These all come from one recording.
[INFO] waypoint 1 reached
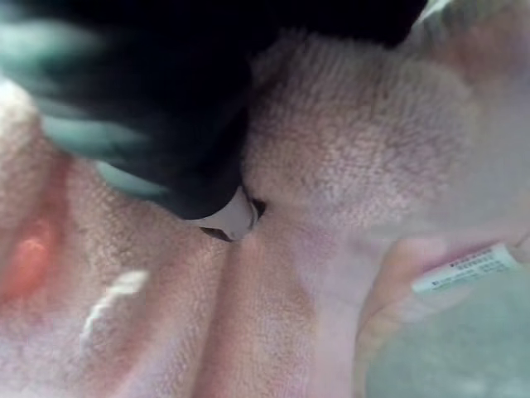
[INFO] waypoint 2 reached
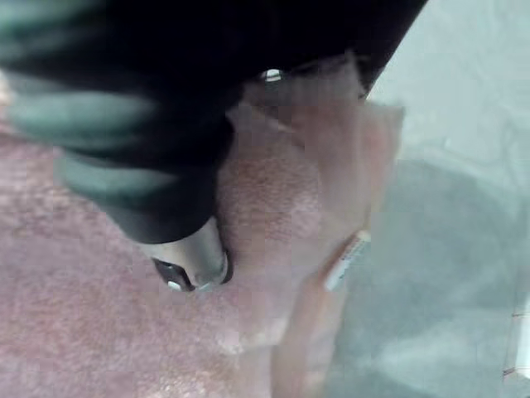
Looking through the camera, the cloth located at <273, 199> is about 9.4 cm away.
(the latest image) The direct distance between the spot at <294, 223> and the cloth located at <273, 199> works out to 1.5 cm.
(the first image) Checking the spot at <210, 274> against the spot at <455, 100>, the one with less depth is the spot at <455, 100>.
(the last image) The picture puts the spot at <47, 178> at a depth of 7.8 cm.
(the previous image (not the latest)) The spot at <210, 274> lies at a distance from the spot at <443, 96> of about 10.6 cm.
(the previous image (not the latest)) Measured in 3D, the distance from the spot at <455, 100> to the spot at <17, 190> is 14.6 cm.
